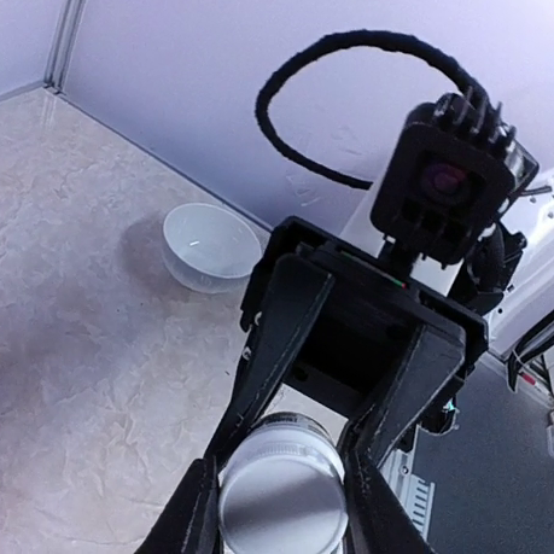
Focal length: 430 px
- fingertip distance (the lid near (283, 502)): 1.3 centimetres
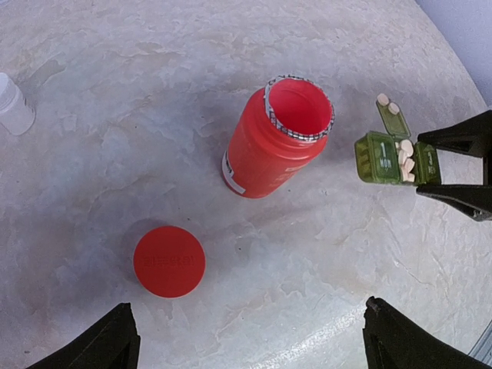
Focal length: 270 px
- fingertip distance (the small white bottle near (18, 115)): 23.8 centimetres
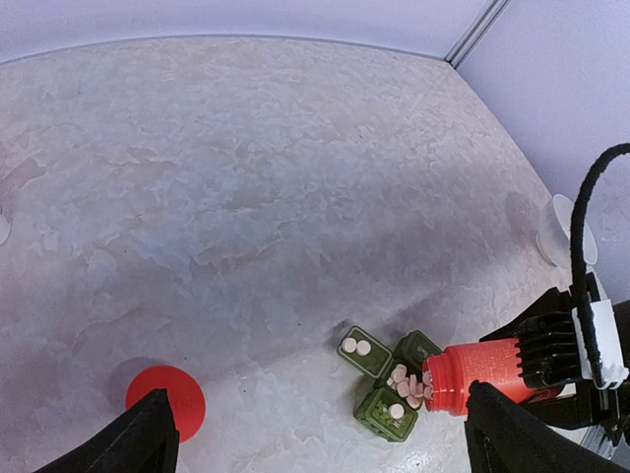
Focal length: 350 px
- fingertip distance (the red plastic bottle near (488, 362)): 15.7 centimetres
